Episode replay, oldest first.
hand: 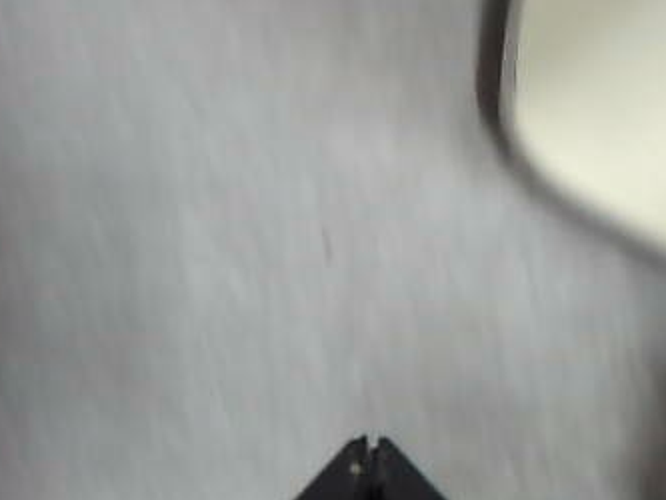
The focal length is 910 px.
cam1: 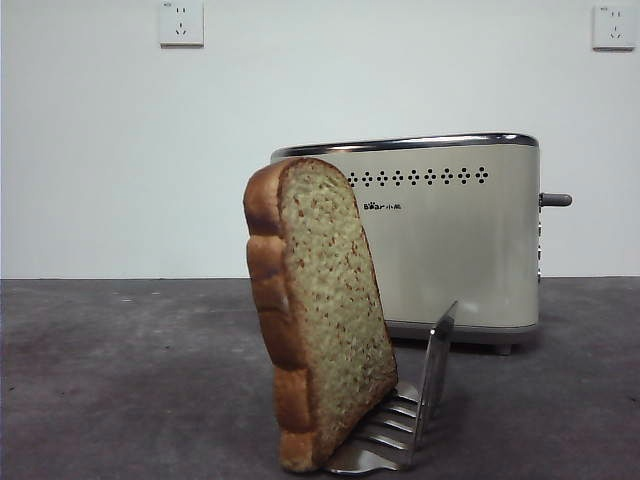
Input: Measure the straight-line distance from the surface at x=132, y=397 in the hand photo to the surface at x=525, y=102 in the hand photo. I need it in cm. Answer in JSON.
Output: {"estimate_cm": 19.7}
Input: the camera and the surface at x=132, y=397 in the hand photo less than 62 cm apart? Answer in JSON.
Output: {"estimate": true}
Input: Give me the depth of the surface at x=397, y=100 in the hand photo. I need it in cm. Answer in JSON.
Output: {"estimate_cm": 38.1}
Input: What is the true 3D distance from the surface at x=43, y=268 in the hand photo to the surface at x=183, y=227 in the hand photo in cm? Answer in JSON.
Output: {"estimate_cm": 5.0}
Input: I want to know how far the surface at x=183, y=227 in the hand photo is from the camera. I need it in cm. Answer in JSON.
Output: {"estimate_cm": 31.9}
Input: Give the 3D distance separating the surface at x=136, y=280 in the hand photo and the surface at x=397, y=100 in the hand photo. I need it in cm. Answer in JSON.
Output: {"estimate_cm": 14.0}
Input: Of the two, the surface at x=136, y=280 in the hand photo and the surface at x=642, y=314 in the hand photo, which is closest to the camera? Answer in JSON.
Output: {"estimate": "surface at x=136, y=280 in the hand photo"}
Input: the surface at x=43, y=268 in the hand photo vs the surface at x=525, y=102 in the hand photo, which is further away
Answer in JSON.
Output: {"estimate": "surface at x=525, y=102 in the hand photo"}
